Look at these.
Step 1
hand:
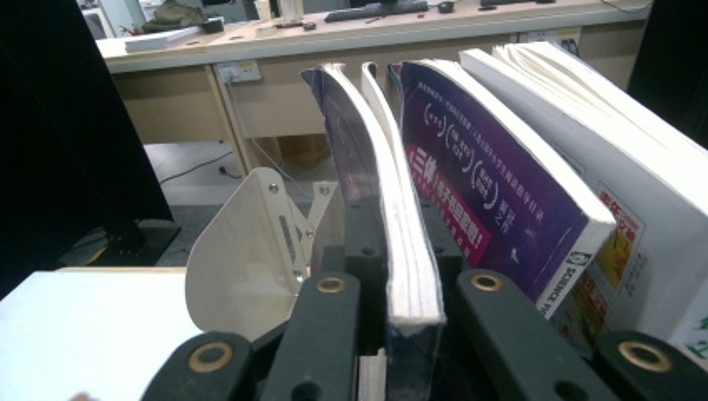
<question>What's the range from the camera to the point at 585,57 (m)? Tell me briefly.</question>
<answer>That's 1.29 metres.</answer>
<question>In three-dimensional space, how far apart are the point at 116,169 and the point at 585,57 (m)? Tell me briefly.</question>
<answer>Around 1.79 metres.</answer>
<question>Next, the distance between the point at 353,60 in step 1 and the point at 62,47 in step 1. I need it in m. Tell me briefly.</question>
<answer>~0.94 metres</answer>
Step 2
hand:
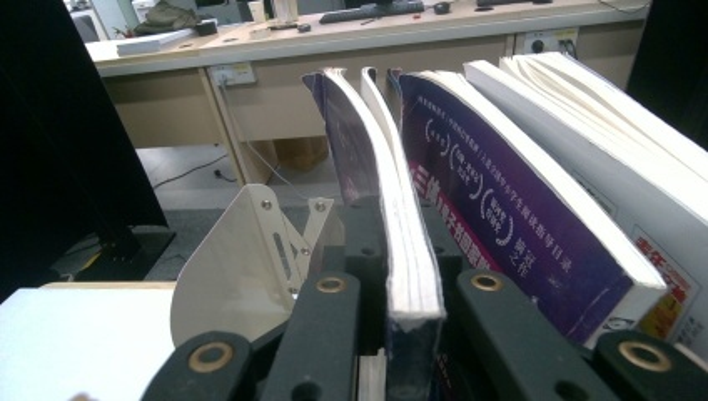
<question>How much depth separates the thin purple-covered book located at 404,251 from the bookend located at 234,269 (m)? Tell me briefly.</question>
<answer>I'd say 0.21 metres.</answer>
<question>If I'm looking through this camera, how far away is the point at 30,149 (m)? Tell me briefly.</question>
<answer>That's 1.25 metres.</answer>
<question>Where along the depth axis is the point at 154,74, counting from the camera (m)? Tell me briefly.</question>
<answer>It's 1.47 metres away.</answer>
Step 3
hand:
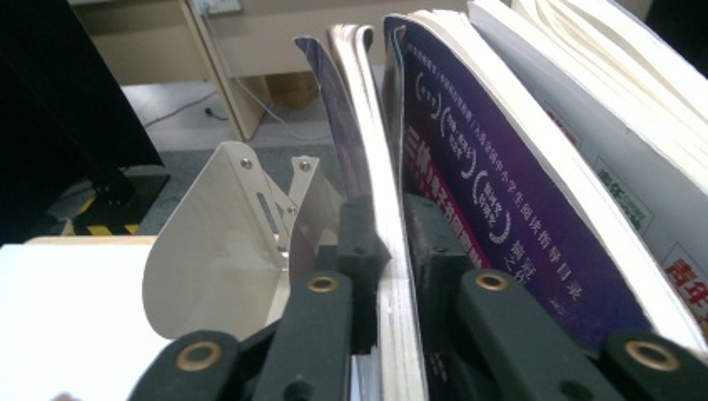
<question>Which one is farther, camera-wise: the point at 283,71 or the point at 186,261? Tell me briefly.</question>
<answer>Looks like the point at 283,71.</answer>
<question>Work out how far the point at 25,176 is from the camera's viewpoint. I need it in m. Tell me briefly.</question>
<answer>The camera is 1.29 metres from the point at 25,176.</answer>
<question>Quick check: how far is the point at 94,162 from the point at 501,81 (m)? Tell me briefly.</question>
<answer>It comes to 1.64 metres.</answer>
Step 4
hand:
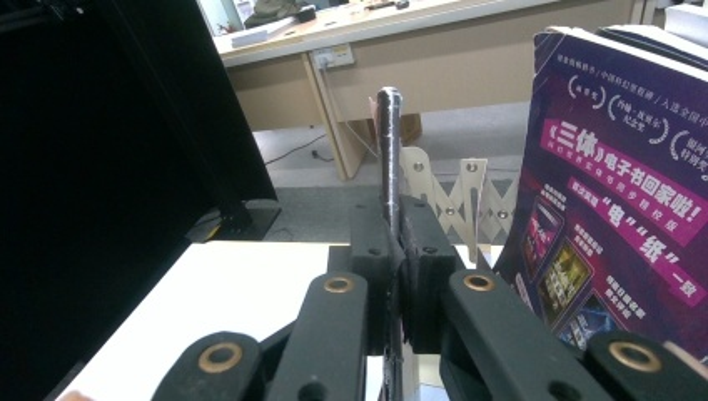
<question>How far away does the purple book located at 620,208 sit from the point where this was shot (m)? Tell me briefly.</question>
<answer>Its depth is about 0.20 metres.</answer>
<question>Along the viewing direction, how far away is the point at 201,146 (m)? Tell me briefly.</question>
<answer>Approximately 1.48 metres.</answer>
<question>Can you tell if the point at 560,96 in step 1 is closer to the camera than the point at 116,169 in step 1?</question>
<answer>Yes.</answer>
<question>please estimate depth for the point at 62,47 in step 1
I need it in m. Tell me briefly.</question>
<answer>That's 1.12 metres.</answer>
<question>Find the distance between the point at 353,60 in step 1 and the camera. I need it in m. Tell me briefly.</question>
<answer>Maybe 1.39 metres.</answer>
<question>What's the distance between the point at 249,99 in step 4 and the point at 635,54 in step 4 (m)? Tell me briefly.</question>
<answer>It comes to 1.76 metres.</answer>
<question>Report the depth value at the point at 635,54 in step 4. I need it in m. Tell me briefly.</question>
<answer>Somewhere near 0.18 metres.</answer>
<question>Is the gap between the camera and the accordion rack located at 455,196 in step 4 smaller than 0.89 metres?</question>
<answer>Yes.</answer>
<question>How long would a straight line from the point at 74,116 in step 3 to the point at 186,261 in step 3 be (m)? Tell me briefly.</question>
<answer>It comes to 1.41 metres.</answer>
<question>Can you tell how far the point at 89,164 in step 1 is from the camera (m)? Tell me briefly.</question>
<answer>Roughly 1.33 metres from the viewpoint.</answer>
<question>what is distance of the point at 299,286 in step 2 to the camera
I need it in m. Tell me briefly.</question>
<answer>Around 0.38 metres.</answer>
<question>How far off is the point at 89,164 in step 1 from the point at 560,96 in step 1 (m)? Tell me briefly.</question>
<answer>Best guess: 1.60 metres.</answer>
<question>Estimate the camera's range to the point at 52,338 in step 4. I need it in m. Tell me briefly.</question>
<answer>Approximately 1.11 metres.</answer>
